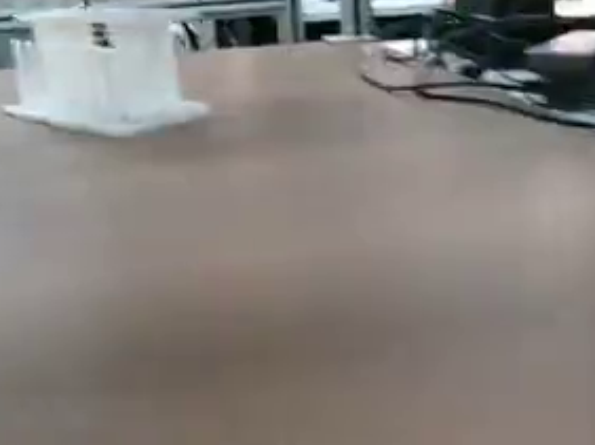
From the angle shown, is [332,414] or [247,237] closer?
[332,414]

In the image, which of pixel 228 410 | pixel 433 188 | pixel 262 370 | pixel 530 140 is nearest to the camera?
pixel 228 410

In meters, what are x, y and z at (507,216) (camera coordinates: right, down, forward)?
(0.119, -0.003, 0.462)

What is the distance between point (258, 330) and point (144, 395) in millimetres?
64

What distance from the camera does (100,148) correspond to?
0.69m

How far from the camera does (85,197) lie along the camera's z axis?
0.55 meters

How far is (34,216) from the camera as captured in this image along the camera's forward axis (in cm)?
52.3

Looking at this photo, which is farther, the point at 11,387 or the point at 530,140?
the point at 530,140

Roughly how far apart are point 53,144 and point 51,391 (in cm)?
45.0

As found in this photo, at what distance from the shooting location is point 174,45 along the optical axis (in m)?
0.78

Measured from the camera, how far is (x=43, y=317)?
0.37 metres

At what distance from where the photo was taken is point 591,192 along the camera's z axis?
49.6 centimetres

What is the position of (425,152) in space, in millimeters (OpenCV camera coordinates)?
(95, -51, 614)

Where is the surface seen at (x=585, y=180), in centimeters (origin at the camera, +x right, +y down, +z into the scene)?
(18.5, -2.6, 52.2)

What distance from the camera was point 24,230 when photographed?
1.611 ft

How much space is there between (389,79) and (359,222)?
0.50 meters

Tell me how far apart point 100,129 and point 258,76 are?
0.33 meters

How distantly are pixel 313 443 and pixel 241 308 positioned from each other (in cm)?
11.4

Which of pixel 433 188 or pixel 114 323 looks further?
pixel 433 188

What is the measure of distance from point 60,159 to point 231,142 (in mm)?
137

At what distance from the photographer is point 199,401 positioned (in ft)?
0.95

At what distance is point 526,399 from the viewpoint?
0.902ft

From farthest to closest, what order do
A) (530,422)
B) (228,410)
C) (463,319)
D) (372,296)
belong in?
(372,296) > (463,319) > (228,410) > (530,422)
